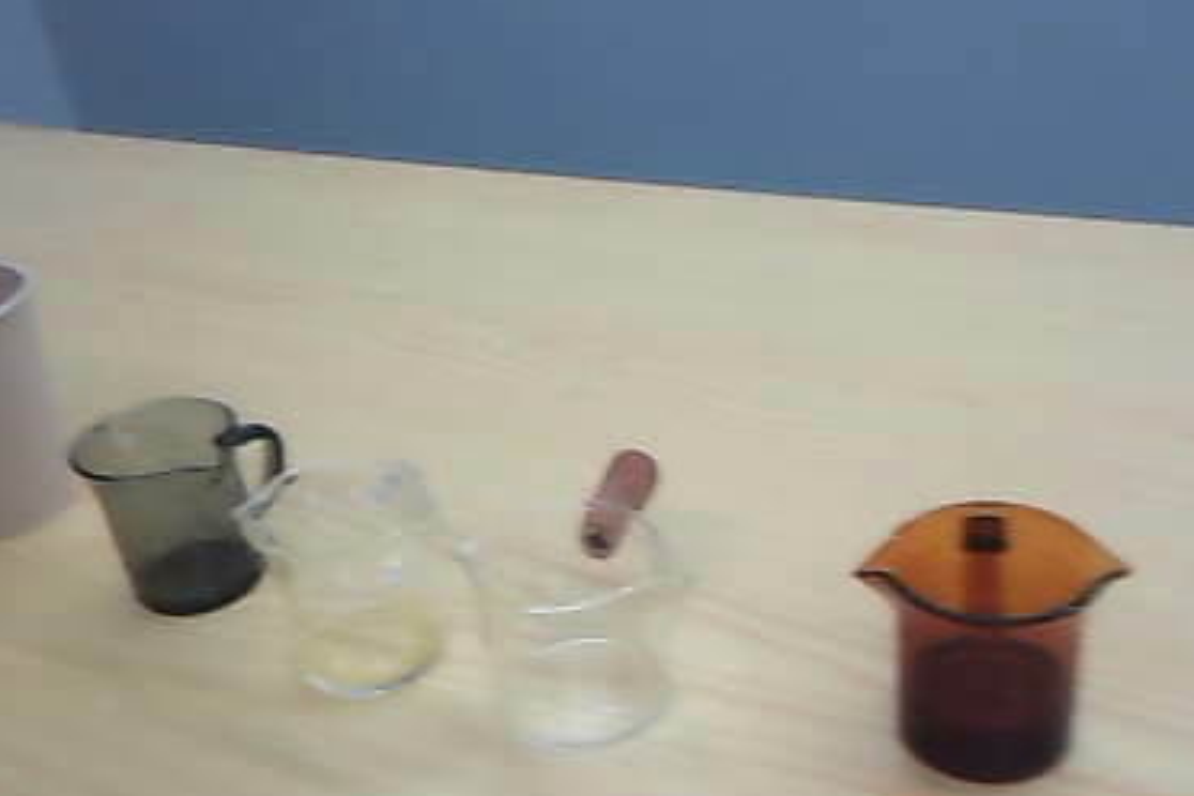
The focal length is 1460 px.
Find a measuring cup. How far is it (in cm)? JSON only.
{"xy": [345, 531], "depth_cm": 55.6}
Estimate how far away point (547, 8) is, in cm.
192.5
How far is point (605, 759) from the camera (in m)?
0.44
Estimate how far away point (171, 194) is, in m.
0.92
